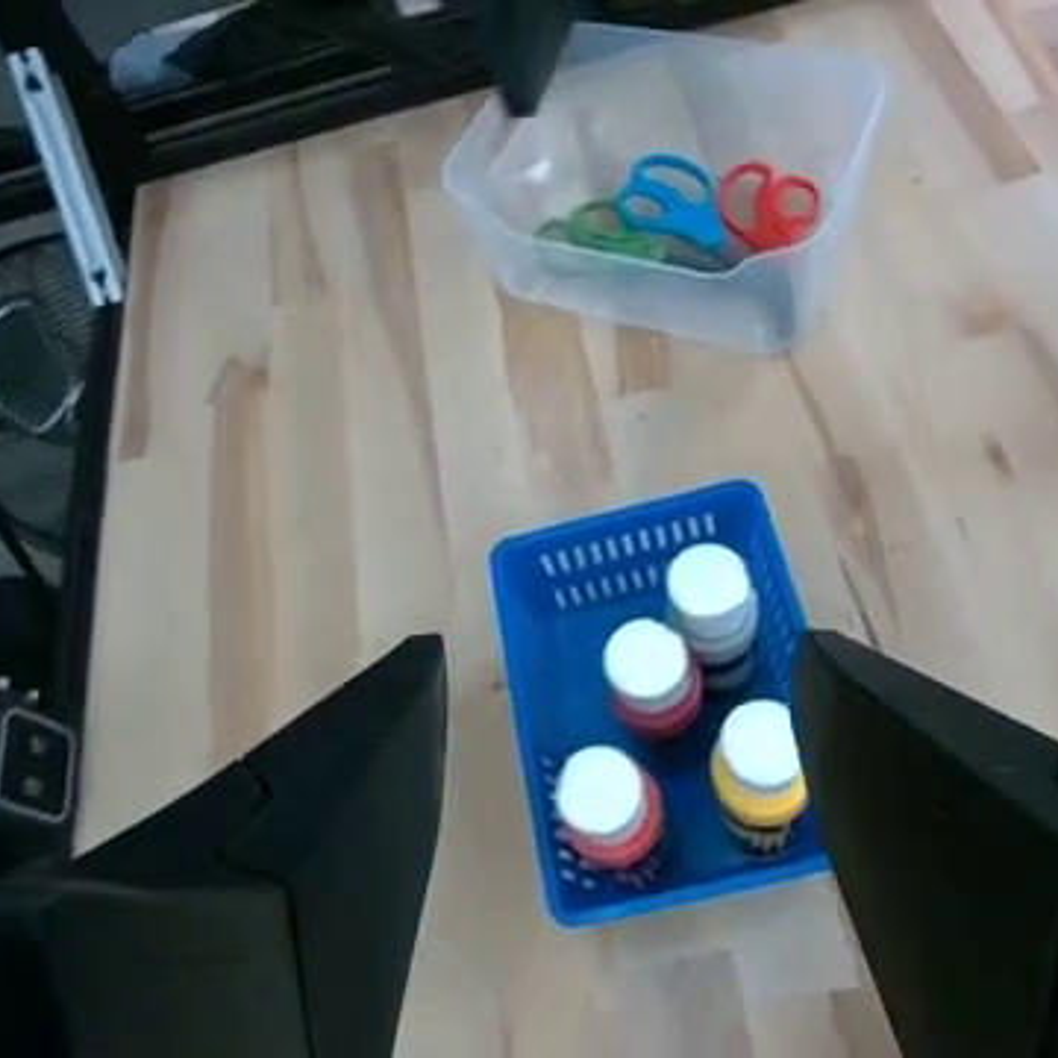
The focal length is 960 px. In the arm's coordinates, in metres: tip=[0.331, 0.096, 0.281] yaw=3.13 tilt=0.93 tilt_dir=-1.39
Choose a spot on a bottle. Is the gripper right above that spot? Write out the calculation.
Bottle: at (709, 583)
Going straight down, the gripper lands at: (775, 972)
Gap right in the image ≈ -0.005 m
Gap up in the image ≈ 0.109 m
Image right, in the arm's axes = (cos(yaw), sin(yaw)) = (cos(3.13), sin(3.13)) = (-1.000, 0.012)
Image up, in the arm's axes = (-sin(yaw), cos(yaw)) = (-0.012, -1.000)
Move = gap right × image right + gap up × image up = -0.005 × (-1.000, 0.012) + 0.109 × (-0.012, -1.000) = (0.004, -0.109) m
Target = tip + move = (0.331, 0.096) + (0.004, -0.109) = (0.335, -0.013) m
Distance to move = √(0.004² + (-0.109)²) = 0.109 m
Lined up (within 0.02 m)? 0.109 ≥ 0.02, so no
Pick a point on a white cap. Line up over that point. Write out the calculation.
White cap: at (753, 733)
Going straight down, the gripper lands at: (775, 972)
Gap right in the image ≈ 0.004 m
Gap up in the image ≈ 0.057 m
Image right, in the arm's axes = (cos(yaw), sin(yaw)) = (cos(3.13), sin(3.13)) = (-1.000, 0.012)
Image up, in the arm's axes = (-sin(yaw), cos(yaw)) = (-0.012, -1.000)
Move = gap right × image right + gap up × image up = 0.004 × (-1.000, 0.012) + 0.057 × (-0.012, -1.000) = (-0.005, -0.057) m
Target = tip + move = (0.331, 0.096) + (-0.005, -0.057) = (0.326, 0.039) m
Distance to move = √((-0.005)² + (-0.057)²) = 0.057 m
Lined up to begin with (within 0.02 m)? 0.057 ≥ 0.02, so no
